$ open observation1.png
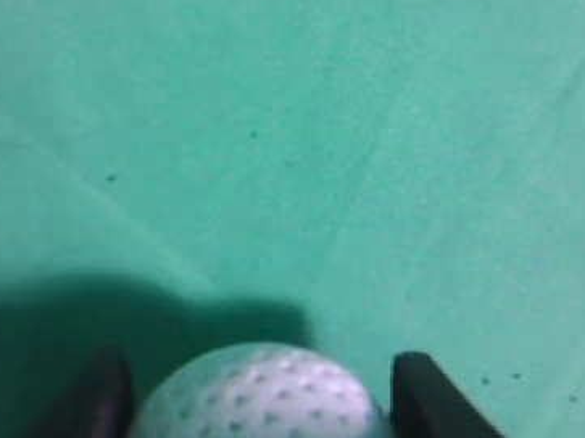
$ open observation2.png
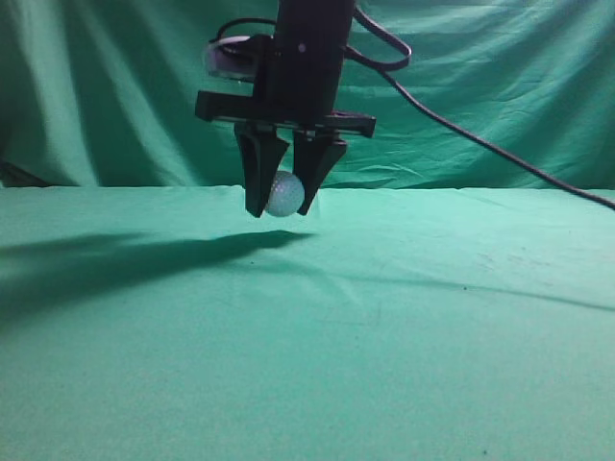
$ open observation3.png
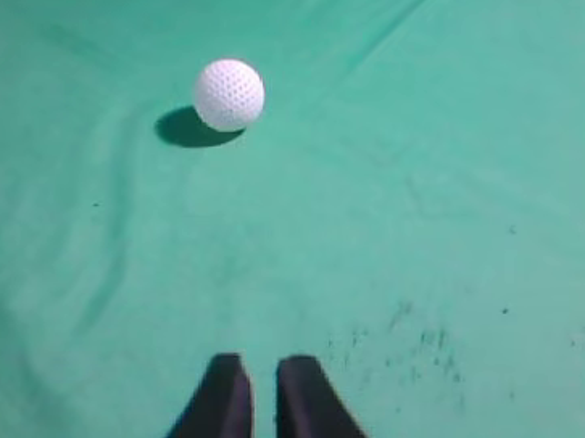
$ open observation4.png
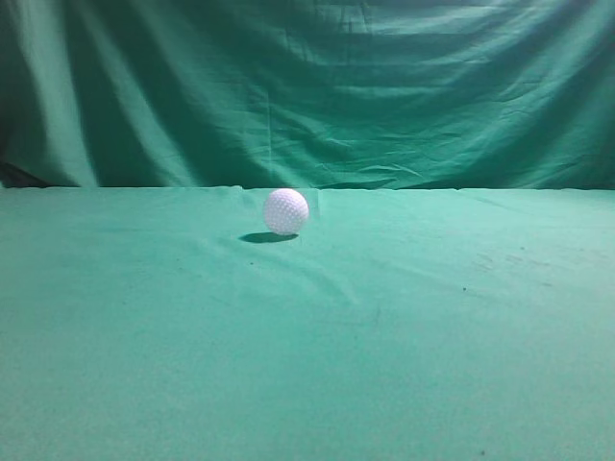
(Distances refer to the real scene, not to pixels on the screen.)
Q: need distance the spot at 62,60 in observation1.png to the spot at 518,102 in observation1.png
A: 8.5 centimetres
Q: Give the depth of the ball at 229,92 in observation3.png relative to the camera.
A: 42.3 centimetres
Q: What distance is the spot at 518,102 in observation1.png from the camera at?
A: 14.9 centimetres
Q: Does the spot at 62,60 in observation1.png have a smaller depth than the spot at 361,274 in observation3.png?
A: yes
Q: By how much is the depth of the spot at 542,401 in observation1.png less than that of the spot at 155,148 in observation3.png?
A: 28.3 centimetres
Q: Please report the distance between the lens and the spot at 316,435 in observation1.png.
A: 9.9 centimetres
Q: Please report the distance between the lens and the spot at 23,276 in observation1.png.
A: 14.9 centimetres
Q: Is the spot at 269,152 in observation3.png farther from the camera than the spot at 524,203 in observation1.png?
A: yes
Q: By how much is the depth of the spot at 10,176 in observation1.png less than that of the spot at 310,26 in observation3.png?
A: 39.0 centimetres
